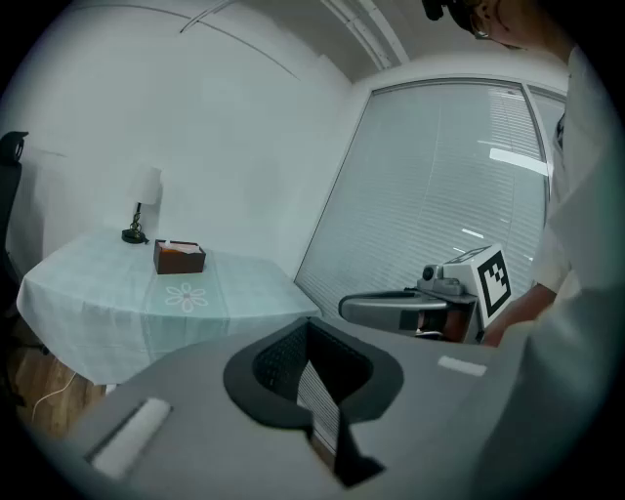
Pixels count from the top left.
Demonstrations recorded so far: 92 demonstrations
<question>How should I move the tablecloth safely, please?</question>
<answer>Clear the items off it first.</answer>
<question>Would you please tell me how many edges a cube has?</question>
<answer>A cube has 12 edges.</answer>
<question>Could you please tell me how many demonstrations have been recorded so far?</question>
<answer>92 demonstrations</answer>
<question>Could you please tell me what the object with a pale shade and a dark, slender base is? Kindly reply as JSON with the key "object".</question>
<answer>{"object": "table lamp"}</answer>
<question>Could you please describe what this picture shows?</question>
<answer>A fisheye view of a room with a cloth-covered table holding a lamp and a brown box, a large window with blinds, and a person at the right beside a gripper-like device with a black-and-white marker.</answer>
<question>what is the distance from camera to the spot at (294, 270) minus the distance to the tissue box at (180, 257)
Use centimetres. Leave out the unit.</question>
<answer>55.7</answer>
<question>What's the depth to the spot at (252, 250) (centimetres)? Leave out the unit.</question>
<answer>106.3</answer>
